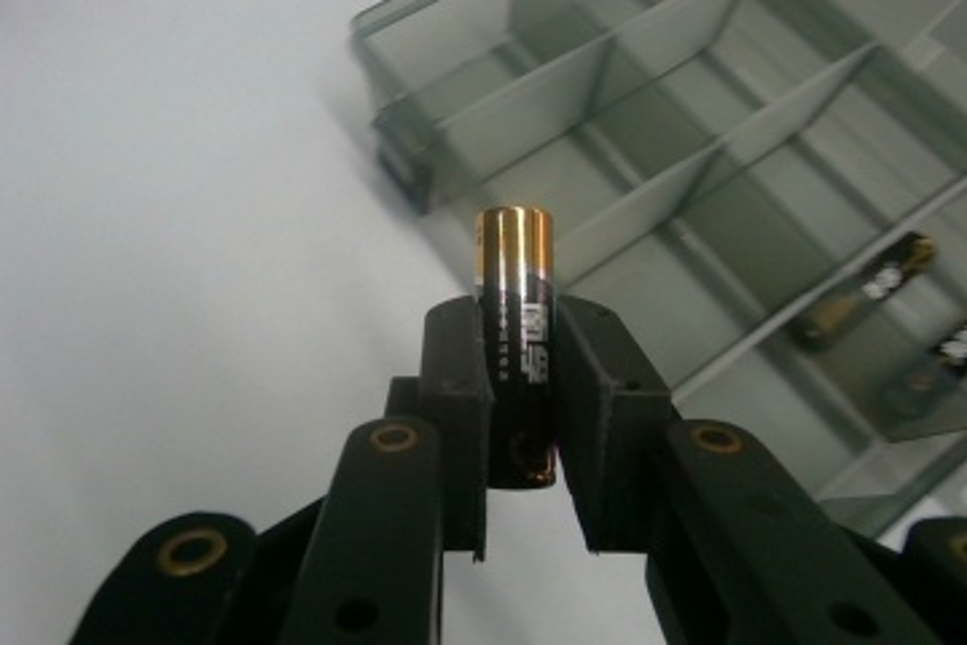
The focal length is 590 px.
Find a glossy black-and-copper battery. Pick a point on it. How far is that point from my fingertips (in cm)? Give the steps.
Where the fingertips would meet: at (507, 356), depth ≈ 11.2 cm
Glossy black-and-copper battery: at (514, 229), depth ≈ 9.3 cm
Ahead = object depth - fingertip depth = 9.3 - 11.2 = -1.9 cm
Right of the fingertips ≈ 0.0 cm
Down from the fingertips ≈ -2.1 cm
Total distance = sqrt(ahead^2 + right^2 + down^2) = sqrt((-1.9)^2 + 0.0^2 + (-2.1)^2) = 2.8 cm
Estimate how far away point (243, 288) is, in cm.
19.4
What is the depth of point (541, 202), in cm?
20.4
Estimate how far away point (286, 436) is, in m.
0.178
